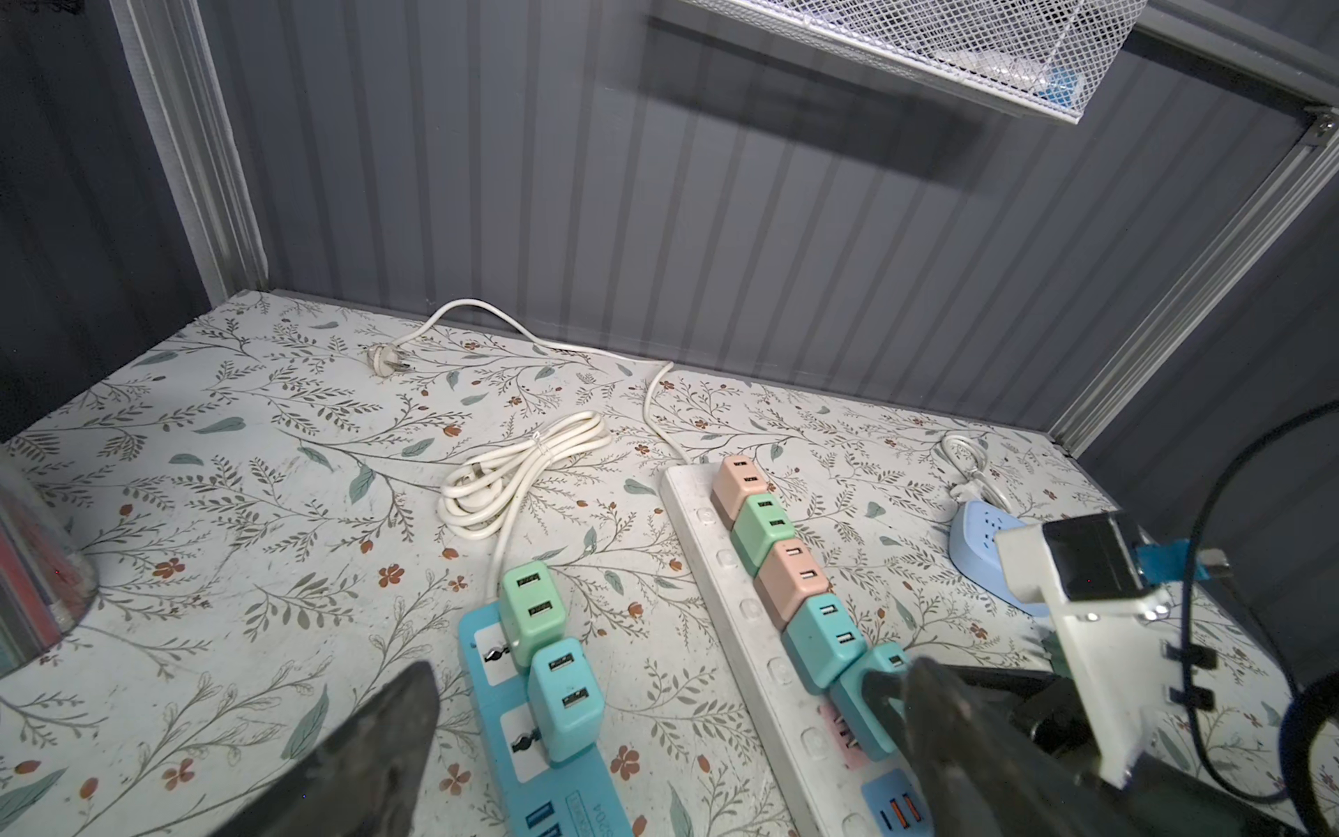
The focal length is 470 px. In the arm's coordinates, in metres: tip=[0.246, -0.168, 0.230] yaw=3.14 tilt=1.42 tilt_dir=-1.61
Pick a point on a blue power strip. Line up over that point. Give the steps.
Blue power strip: at (572, 790)
Spot straight below the gripper: below the image
Offset right in the image ≈ -0.003 m
Offset up in the image ≈ 0.046 m
Image right, in the arm's axes = (cos(yaw), sin(yaw)) = (cos(3.14), sin(3.14)) = (-1.000, 0.002)
Image up, in the arm's axes = (-sin(yaw), cos(yaw)) = (-0.002, -1.000)
Move = offset right × image right + offset up × image up = -0.003 × (-1.000, 0.002) + 0.046 × (-0.002, -1.000) = (0.003, -0.046) m
Target = tip + move = (0.246, -0.168) + (0.003, -0.046) = (0.249, -0.214) m
Length of the move = √(0.003² + (-0.046)²) = 0.046 m
Lined up before the move (within 0.02 m)? 0.046 ≥ 0.02, so no
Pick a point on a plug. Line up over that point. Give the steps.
Plug: at (867, 726)
Spot straight below the gripper: below the image
Offset right in the image ≈ 0.157 m
Offset up in the image ≈ 0.076 m
Image right, in the arm's axes = (cos(yaw), sin(yaw)) = (cos(3.14), sin(3.14)) = (-1.000, 0.002)
Image up, in the arm's axes = (-sin(yaw), cos(yaw)) = (-0.002, -1.000)
Move = offset right × image right + offset up × image up = 0.157 × (-1.000, 0.002) + 0.076 × (-0.002, -1.000) = (-0.157, -0.076) m
Target = tip + move = (0.246, -0.168) + (-0.157, -0.076) = (0.089, -0.244) m
Length of the move = √((-0.157)² + (-0.076)²) = 0.174 m
Lined up before the move (within 0.02 m)? 0.174 ≥ 0.02, so no
